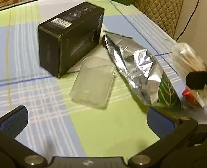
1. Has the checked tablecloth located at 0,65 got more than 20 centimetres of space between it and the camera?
Yes.
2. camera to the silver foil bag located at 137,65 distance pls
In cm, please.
28.8 centimetres.
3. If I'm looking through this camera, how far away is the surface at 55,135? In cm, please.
21.6 centimetres.
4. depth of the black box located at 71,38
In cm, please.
25.0 centimetres.
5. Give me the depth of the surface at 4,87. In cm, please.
24.7 centimetres.
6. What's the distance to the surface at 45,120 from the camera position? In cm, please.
22.7 centimetres.
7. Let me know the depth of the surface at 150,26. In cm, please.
46.1 centimetres.
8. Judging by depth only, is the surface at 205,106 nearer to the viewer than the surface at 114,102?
Yes.
